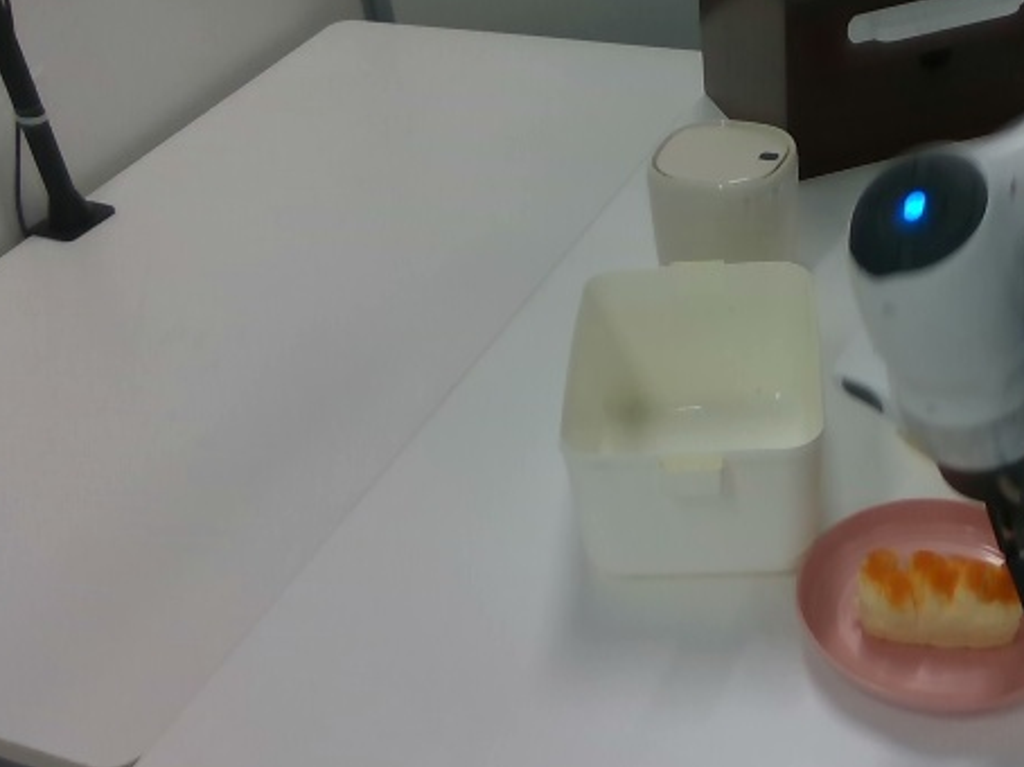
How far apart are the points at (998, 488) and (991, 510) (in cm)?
5.2
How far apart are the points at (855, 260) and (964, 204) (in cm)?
5.9
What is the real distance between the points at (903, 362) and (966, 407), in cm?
4.8
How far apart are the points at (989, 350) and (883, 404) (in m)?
0.12
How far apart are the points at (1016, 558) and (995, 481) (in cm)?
5.0
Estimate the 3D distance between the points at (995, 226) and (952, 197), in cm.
2.4
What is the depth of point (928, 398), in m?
0.71
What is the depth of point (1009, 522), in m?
0.81
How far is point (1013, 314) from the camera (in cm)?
66.4
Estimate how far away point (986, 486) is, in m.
0.78
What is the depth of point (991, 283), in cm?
64.1
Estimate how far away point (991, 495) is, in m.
0.79
